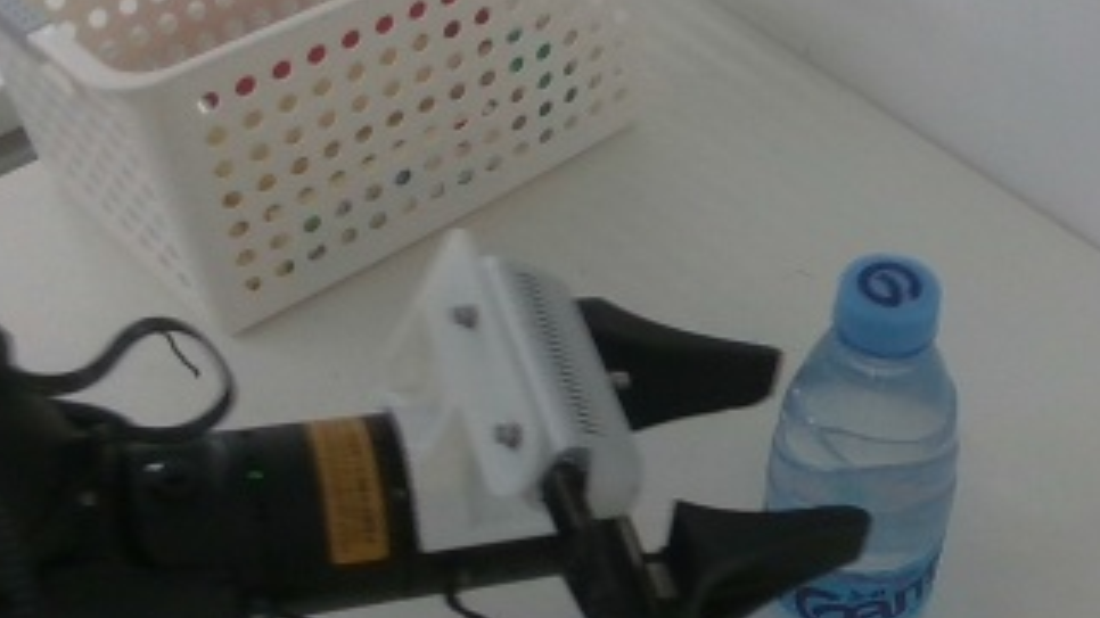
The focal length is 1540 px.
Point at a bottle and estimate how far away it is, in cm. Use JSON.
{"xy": [865, 445], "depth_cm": 47.9}
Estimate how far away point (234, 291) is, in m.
0.623
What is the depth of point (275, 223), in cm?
61.6
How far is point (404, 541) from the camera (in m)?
0.422
